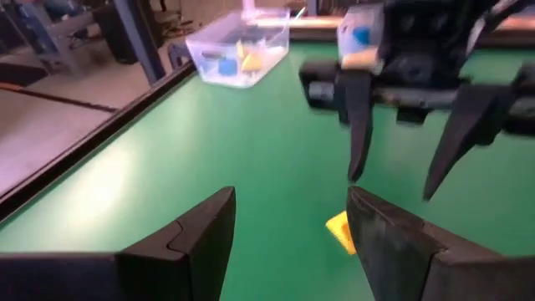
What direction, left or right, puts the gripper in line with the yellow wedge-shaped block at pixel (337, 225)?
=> right
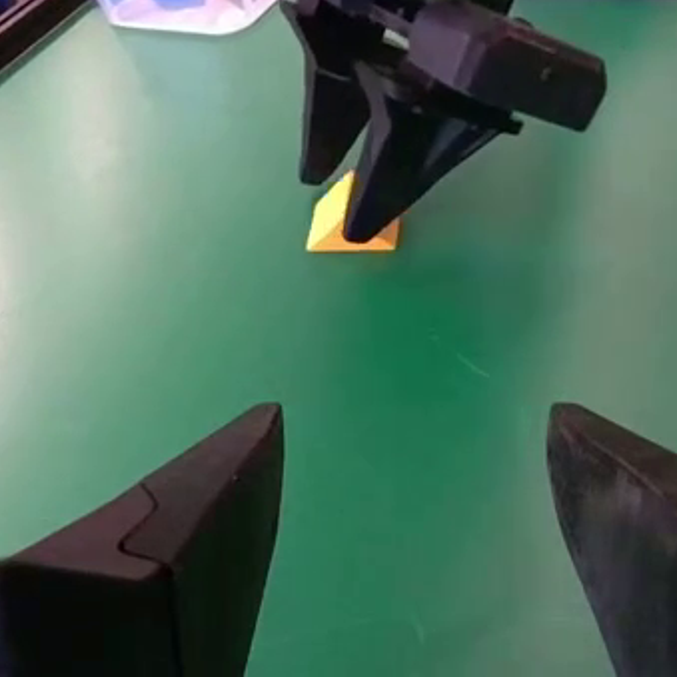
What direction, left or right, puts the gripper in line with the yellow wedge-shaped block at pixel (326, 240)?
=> left
